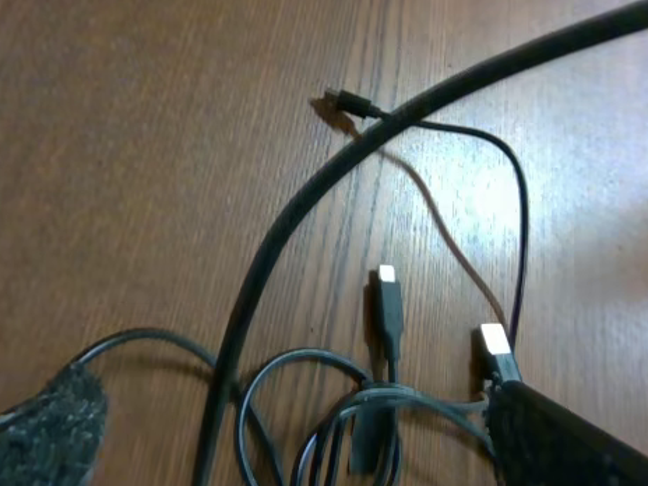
What's the camera-distance offset of the point at (627, 166) beyond the point at (152, 419)?
a) 5 inches b) 3 inches

a) 5 inches

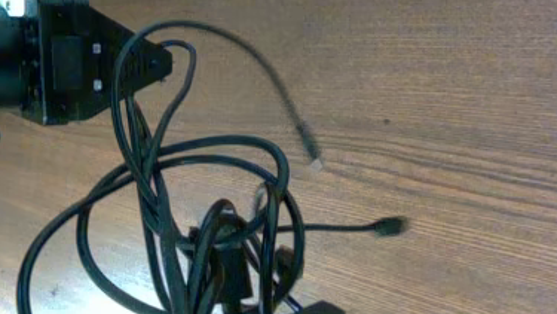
What's the camera-distance offset of the point at (263, 78) beyond the point at (504, 287)?
a) 9 inches b) 4 inches c) 18 inches

b) 4 inches

